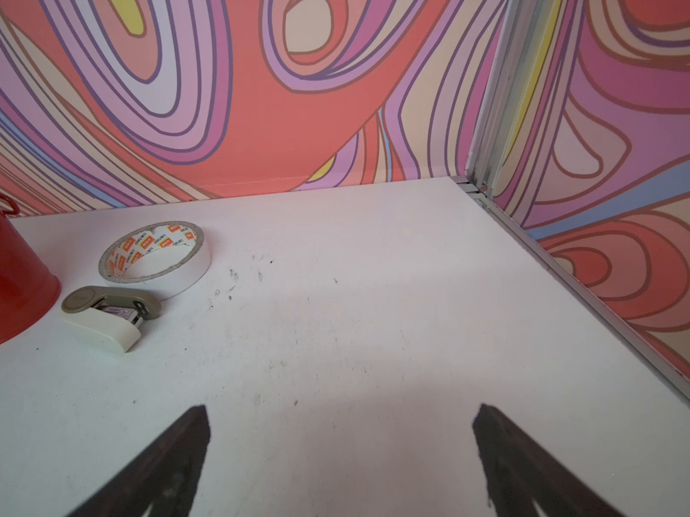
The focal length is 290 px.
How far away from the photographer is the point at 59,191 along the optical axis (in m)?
0.39

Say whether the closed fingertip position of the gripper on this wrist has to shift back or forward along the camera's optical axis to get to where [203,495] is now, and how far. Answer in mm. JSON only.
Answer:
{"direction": "forward", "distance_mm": 60}

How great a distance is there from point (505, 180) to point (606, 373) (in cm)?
31.1

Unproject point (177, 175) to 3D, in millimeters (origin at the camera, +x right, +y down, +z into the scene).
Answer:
(-240, -112, 409)

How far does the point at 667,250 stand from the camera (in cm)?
25.7

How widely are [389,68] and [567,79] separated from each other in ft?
0.67

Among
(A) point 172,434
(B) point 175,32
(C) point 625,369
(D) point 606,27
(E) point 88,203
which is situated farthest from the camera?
(E) point 88,203

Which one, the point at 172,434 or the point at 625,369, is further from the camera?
the point at 625,369

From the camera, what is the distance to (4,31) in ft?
0.98

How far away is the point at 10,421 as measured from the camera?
0.595 ft

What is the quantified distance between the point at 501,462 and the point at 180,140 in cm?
45.2

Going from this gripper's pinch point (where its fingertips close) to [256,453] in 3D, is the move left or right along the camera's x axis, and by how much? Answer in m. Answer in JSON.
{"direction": "left", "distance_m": 0.049}

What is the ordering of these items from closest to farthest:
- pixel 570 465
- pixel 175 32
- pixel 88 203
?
pixel 570 465 → pixel 175 32 → pixel 88 203

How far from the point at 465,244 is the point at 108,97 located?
45.4cm

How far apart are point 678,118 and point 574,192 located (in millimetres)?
103

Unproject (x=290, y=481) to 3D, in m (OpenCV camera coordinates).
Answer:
(-0.030, 0.115, 0.159)

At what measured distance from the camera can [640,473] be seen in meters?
0.16

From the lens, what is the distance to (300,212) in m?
0.37

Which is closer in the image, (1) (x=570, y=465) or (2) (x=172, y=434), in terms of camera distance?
(2) (x=172, y=434)

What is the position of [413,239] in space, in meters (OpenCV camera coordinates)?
(0.076, -0.020, 0.326)

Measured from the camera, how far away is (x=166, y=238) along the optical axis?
0.31 metres

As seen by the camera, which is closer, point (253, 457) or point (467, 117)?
point (253, 457)

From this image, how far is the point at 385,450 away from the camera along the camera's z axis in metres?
0.17

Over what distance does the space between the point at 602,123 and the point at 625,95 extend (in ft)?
0.09

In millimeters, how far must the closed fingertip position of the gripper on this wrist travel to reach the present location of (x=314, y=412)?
104

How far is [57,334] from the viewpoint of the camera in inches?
9.08

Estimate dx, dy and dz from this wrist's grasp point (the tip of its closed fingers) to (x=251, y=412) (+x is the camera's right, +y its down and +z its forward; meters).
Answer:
(-0.057, 0.044, 0.092)
